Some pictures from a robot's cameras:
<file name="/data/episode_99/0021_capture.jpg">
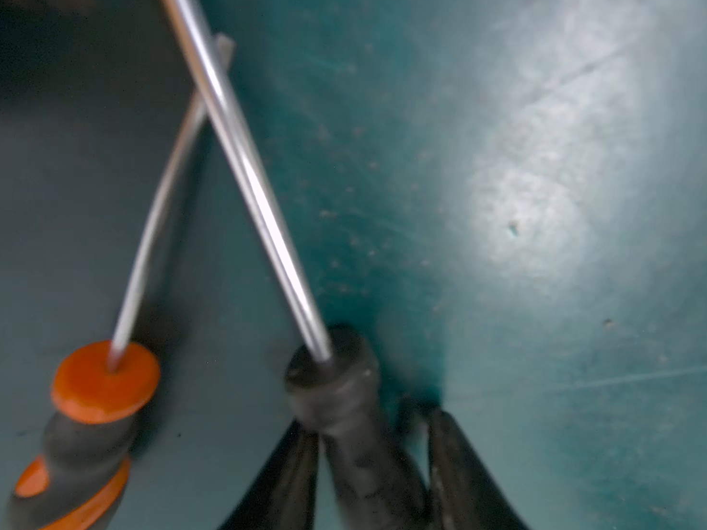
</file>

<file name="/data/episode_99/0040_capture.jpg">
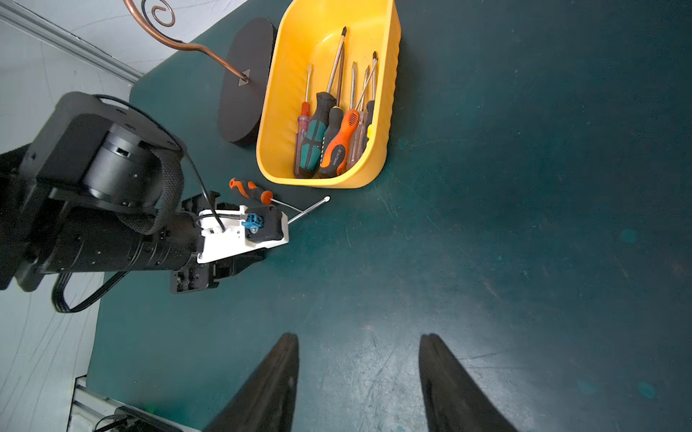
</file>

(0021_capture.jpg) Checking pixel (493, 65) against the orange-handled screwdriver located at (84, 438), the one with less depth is pixel (493, 65).
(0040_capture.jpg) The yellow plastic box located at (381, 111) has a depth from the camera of 10.4 in.
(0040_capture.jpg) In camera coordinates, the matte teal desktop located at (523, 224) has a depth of 9.0 in.
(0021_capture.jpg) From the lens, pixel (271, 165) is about 2.5 in away.
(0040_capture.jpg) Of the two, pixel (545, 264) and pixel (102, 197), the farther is pixel (545, 264).
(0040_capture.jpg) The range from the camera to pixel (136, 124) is 7.4 in.
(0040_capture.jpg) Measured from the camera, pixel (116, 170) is 7.2 in away.
